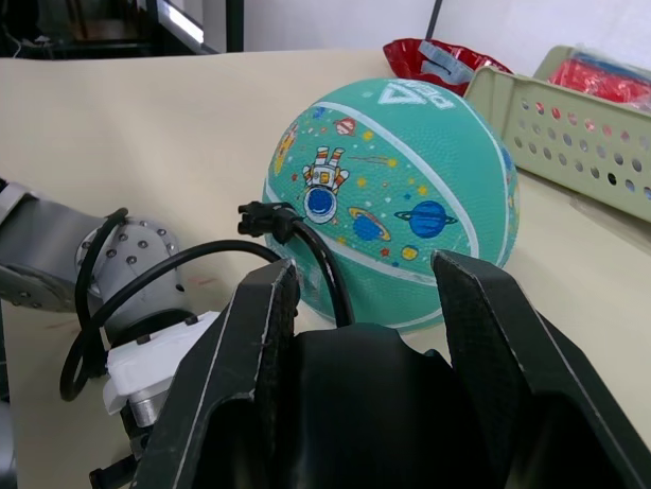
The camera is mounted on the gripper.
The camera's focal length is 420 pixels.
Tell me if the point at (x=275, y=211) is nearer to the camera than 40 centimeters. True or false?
true
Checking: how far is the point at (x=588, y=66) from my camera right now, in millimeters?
~604 millimeters
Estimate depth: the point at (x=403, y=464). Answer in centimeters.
~6.4 centimeters
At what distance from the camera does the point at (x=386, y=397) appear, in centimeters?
~7.1 centimeters
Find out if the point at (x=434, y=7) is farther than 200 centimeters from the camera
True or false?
false
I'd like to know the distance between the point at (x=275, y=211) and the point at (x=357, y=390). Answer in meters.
~0.160 meters
